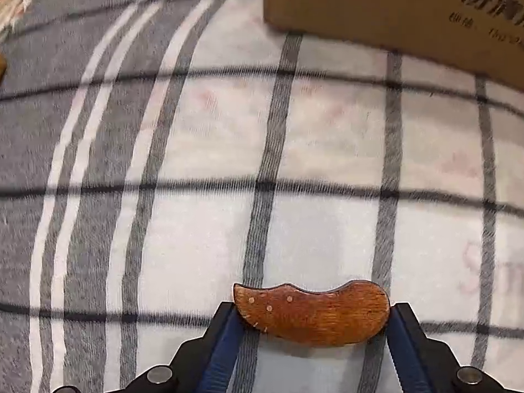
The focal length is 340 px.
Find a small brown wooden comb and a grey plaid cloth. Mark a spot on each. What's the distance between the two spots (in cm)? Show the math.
Small brown wooden comb: pixel (352, 312), depth: about 11.2 cm
Grey plaid cloth: pixel (165, 149), depth: about 13.8 cm
Gap across the image: about 10.0 cm
Depth gap = 13.8 - 11.2 = 2.6 cm
Distance = sqrt(gap across the image^2 + depth gap^2) = sqrt(10.0^2 + 2.6^2) = 10.3 cm
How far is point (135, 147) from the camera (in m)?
0.136
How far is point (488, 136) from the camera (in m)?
0.156
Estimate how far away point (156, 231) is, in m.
0.131
